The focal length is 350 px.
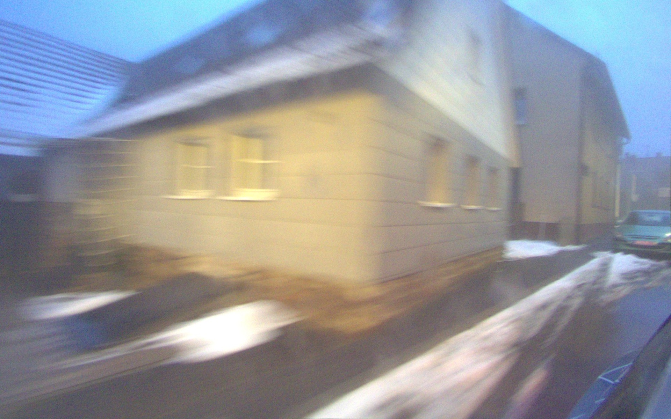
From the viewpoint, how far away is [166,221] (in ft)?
20.0

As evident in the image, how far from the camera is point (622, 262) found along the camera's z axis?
916 cm

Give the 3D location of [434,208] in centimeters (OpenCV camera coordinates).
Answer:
(146, 4, 489)

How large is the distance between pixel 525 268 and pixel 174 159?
24.6ft

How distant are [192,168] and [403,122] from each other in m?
3.84

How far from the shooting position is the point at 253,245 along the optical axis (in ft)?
15.4

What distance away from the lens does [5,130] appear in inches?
382

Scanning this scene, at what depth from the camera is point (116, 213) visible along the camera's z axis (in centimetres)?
683

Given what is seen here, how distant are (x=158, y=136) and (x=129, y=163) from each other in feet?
3.61

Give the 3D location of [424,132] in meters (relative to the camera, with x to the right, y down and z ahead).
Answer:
(1.22, -0.93, 4.54)

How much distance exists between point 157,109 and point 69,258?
4.09m

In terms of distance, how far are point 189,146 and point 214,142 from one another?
0.99 metres

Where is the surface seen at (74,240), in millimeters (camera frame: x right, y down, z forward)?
(-5671, 740, 7671)

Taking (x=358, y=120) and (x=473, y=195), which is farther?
(x=473, y=195)

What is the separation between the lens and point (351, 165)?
3.74 metres

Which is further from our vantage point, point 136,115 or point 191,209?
point 136,115

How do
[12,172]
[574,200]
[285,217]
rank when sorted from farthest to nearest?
[574,200] > [12,172] > [285,217]

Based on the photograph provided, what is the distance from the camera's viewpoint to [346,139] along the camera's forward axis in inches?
149

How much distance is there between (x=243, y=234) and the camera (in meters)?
4.83

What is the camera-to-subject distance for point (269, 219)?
4498 millimetres

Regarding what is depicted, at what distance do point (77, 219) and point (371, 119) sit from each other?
6622 millimetres

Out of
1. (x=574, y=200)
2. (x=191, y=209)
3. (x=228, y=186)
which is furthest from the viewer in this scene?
(x=574, y=200)

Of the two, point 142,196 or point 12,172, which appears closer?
point 142,196
